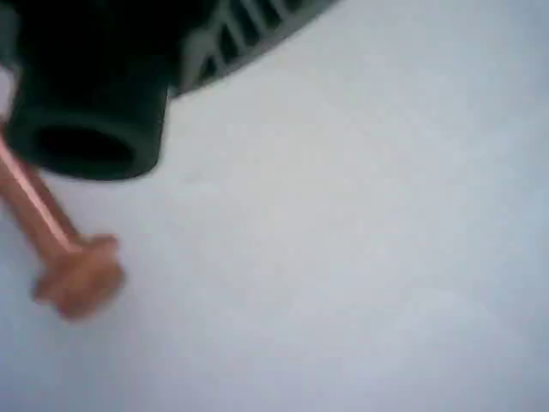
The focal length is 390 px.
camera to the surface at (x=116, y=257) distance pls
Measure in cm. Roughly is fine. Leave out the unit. 23
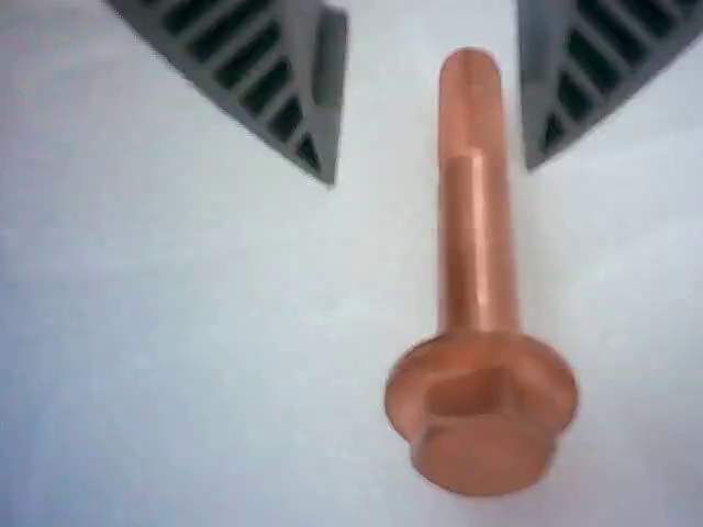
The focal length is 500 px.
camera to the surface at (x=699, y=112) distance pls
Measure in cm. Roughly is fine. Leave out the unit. 12
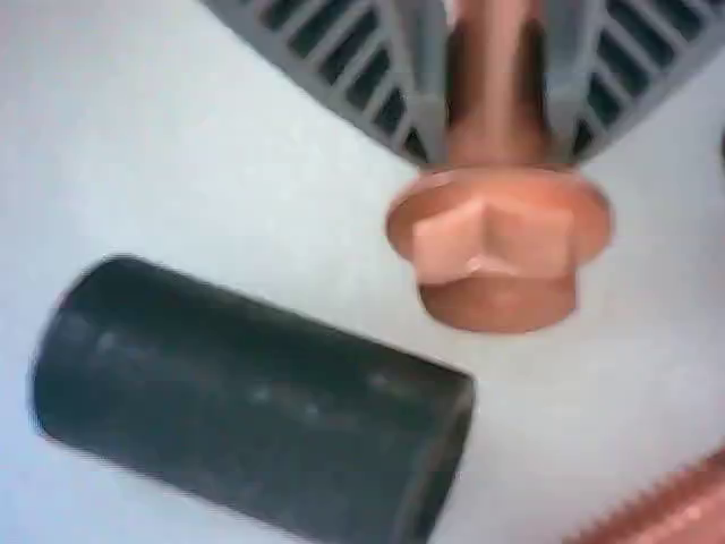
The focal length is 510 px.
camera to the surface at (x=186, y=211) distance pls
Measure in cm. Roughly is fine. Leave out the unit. 11
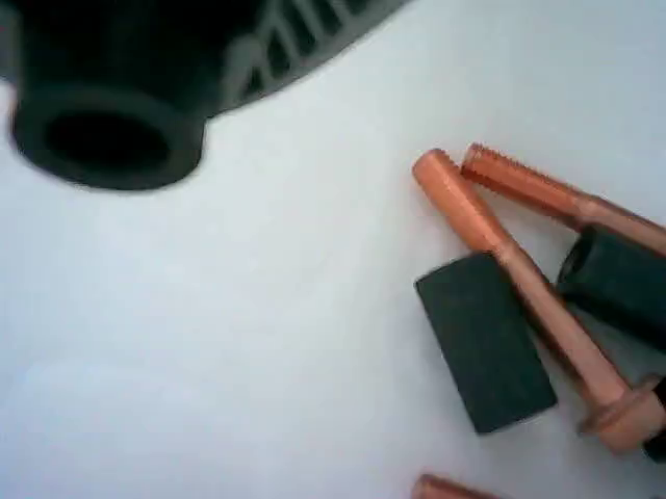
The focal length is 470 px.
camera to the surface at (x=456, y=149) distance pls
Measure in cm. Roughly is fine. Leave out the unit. 21
